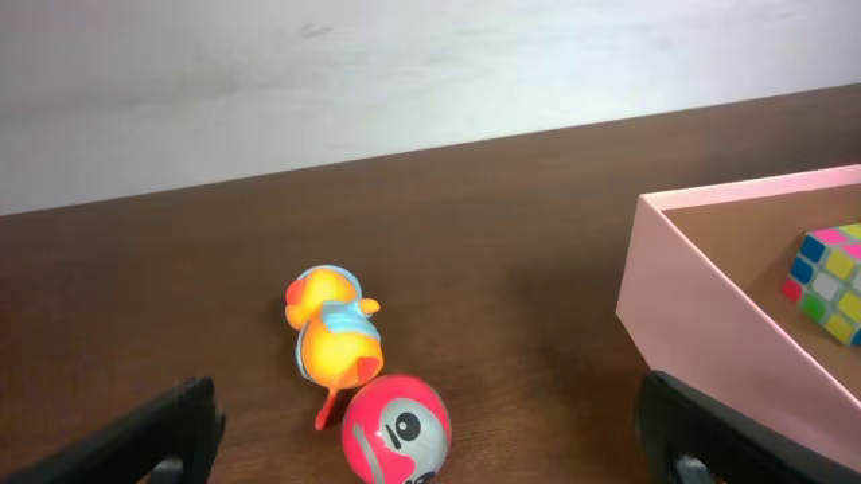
### Q: how far are the fingertips from the puzzle cube, in millimeters? Answer in JSON.
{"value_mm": 324}

